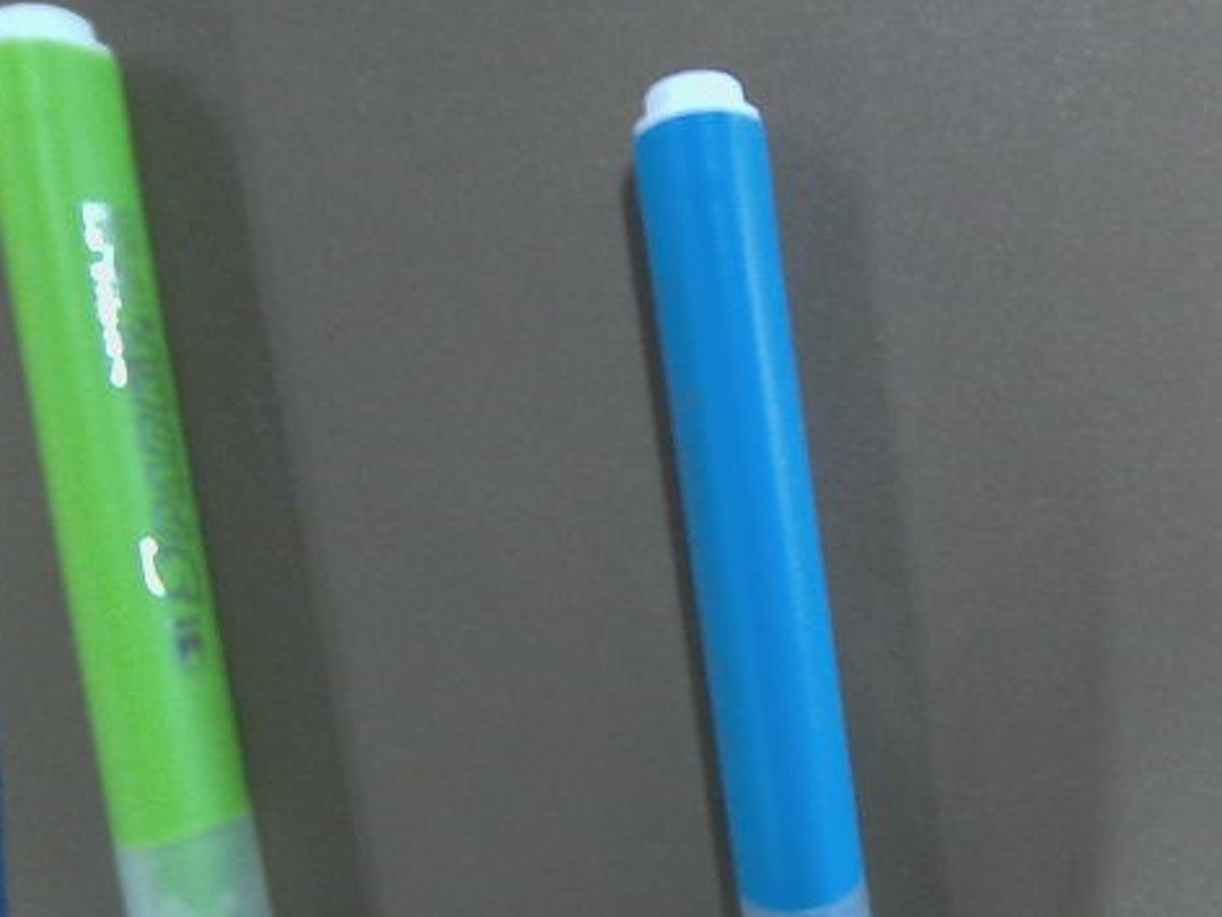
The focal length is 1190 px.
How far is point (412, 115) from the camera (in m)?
0.149
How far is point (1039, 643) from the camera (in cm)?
15.1
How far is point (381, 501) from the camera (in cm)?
14.9
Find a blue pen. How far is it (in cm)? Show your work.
Location: (702, 148)
Opposite edges: (697, 600), (825, 583)
Span in the image = sqrt((825 - 697)^2 + (600 - 583)^2) = 129 px
Actual span: about 1.5 cm
Distance from the camera = focal length * actual span / span in the image = 1190 * 1.5 / 129 = 13.8 cm
